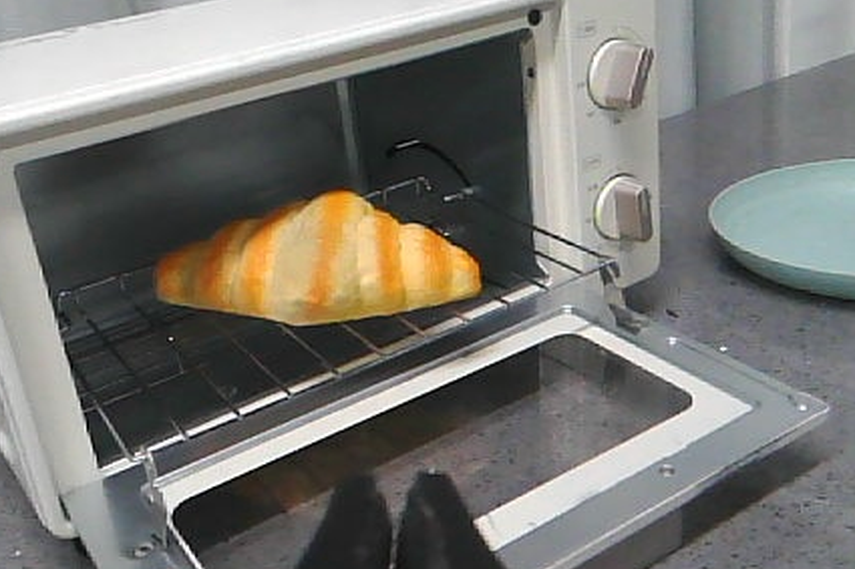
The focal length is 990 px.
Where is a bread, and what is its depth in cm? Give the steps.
Location: (332, 258)
Opposite edges: (156, 280), (445, 241)
Size in the image = √((445 - 156)² + (280 - 241)²) = 292 px
True size ≈ 14.0 cm
Distance = focal length × true size / size in the image = 990 × 14.0 / 292 = 47.5 cm
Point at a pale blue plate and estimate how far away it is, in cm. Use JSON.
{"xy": [837, 228], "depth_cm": 65.0}
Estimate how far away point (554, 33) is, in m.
0.482
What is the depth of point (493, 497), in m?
0.443
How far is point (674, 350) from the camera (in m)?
0.472
